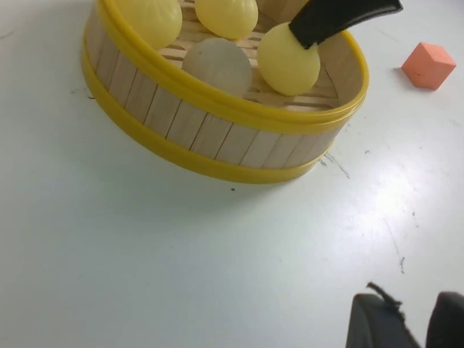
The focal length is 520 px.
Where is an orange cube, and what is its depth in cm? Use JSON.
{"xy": [428, 67], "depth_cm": 57.1}
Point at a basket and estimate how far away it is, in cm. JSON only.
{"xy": [254, 139], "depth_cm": 35.0}
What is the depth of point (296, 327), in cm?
31.6
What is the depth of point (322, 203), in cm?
40.3
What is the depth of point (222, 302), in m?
0.308
